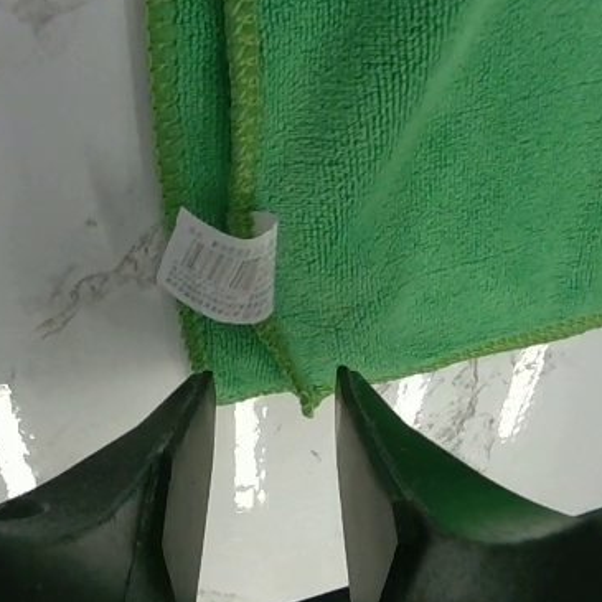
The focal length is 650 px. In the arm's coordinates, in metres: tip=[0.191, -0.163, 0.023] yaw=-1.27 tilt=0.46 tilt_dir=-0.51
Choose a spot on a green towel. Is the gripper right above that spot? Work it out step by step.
Green towel: at (508, 122)
Going straight down, the gripper lands at: (253, 356)
Gap right in the picture ≈ 0.060 m
Gap up in the picture ≈ 0.053 m
Picture right, in the arm's axes = (cos(yaw), sin(yaw)) = (cos(-1.27), sin(-1.27)) = (0.296, -0.955)
Picture up, in the arm's axes = (-sin(yaw), cos(yaw)) = (0.955, 0.296)
Move = gap right × picture right + gap up × picture up = 0.060 × (0.296, -0.955) + 0.053 × (0.955, 0.296) = (0.068, -0.042) m
Target = tip + move = (0.191, -0.163) + (0.068, -0.042) = (0.259, -0.205) m
Length of the move = √(0.068² + (-0.042)²) = 0.080 m
Lined up (within 0.02 m)? 0.080 ≥ 0.02, so no
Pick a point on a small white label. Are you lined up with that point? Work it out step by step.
Small white label: at (220, 272)
Going straight down, the gripper lands at: (253, 356)
Gap right in the picture ≈ -0.009 m
Gap up in the picture ≈ 0.030 m
Picture right, in the arm's axes = (cos(yaw), sin(yaw)) = (cos(-1.27), sin(-1.27)) = (0.296, -0.955)
Picture up, in the arm's axes = (-sin(yaw), cos(yaw)) = (0.955, 0.296)
Move = gap right × picture right + gap up × picture up = -0.009 × (0.296, -0.955) + 0.030 × (0.955, 0.296) = (0.026, 0.017) m
Target = tip + move = (0.191, -0.163) + (0.026, 0.017) = (0.217, -0.146) m
Length of the move = √(0.026² + 0.017²) = 0.031 m
Lined up (within 0.02 m)? 0.031 ≥ 0.02, so no
